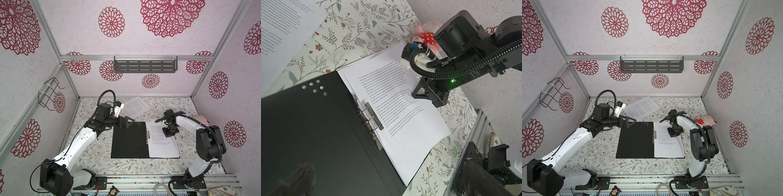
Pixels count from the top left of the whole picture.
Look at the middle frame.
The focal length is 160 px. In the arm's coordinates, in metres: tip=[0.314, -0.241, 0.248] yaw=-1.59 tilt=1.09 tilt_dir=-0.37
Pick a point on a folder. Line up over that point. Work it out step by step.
Folder: pixel (278, 137)
Spot straight below the gripper: (313, 176)
Error right in the image ≈ -0.067 m
Error up in the image ≈ 0.055 m
Image right, in the arm's axes = (cos(yaw), sin(yaw)) = (cos(-1.59), sin(-1.59)) = (-0.019, -1.000)
Image up, in the arm's axes = (-sin(yaw), cos(yaw)) = (1.000, -0.019)
Move = error right * image right + error up * image up = -0.067 * (-0.019, -1.000) + 0.055 * (1.000, -0.019) = (0.056, 0.066) m
Goal = tip + move = (0.314, -0.241) + (0.056, 0.066) = (0.370, -0.175) m
Length of the move = sqrt(0.056^2 + 0.066^2) = 0.087 m
Already lined up (within 0.02 m)? 0.087 >= 0.02, so no
